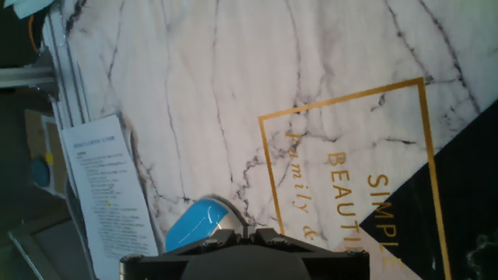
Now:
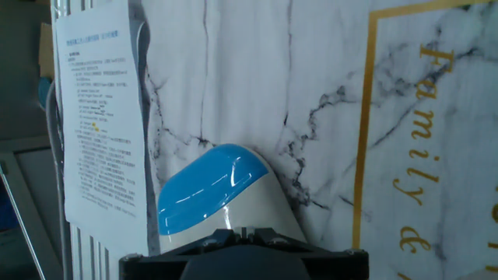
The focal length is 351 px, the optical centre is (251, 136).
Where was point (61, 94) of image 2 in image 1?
[75, 182]
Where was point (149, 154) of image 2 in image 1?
[151, 215]
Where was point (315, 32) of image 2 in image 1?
[234, 128]
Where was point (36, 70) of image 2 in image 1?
[27, 154]
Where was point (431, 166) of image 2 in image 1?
[306, 191]
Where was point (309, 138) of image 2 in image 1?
[246, 186]
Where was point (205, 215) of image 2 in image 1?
hidden
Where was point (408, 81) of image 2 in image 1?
[284, 150]
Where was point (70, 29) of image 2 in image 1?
[75, 136]
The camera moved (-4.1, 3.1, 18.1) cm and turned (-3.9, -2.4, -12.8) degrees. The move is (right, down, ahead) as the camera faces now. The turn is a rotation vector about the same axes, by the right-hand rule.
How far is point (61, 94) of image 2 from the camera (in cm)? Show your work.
Same point in image 1: (75, 182)
Lens distortion: small
Corrected for the turn = (75, 182) rotated by (3.9, 2.4, 12.8) degrees = (90, 120)
Parallax in x = 90 - 61 = 29 px
Pixels from centre = 90 - 251 = -161 px
Depth = (focal length * move right - pixels from centre * move ahead) / parallax = (351 * (-4.1) - (-161) * 18.1) / 29 = (-1439.1 - (-2914.1)) / 29 = 1475 / 29 = 50.9 cm
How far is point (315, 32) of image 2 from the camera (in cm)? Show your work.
Same point in image 1: (234, 128)
Lens distortion: small
Corrected for the turn = (234, 128) rotated by (3.9, 2.4, 12.8) degrees = (253, 102)
Parallax in y = 102 - 32 = 70 px
Pixels from centre = 102 - 136 = -34 px
Depth = (focal length * move down - pixels from centre * move ahead) / parallax = (351 * 3.1 - (-34) * 18.1) / 70 = (1088.1 - (-615.4)) / 70 = 1703.5 / 70 = 24.3 cm
